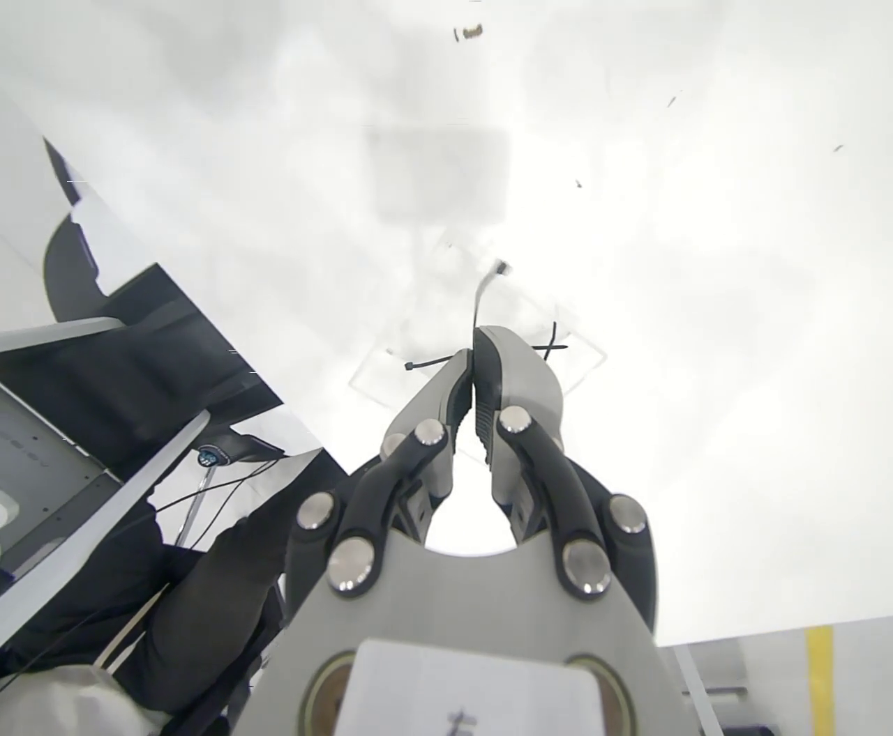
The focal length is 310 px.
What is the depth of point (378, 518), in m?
0.066
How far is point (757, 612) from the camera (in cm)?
27.7
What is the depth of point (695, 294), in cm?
16.8
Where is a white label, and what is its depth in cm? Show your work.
Location: (401, 688)
Opposite edges: (347, 687), (597, 687)
Apparent span = 597 − 347 = 250 px
Real span ≈ 3.5 cm
Distance from the camera = focal length × real span / apparent span = 310 × 3.5 / 250 = 4.3 cm
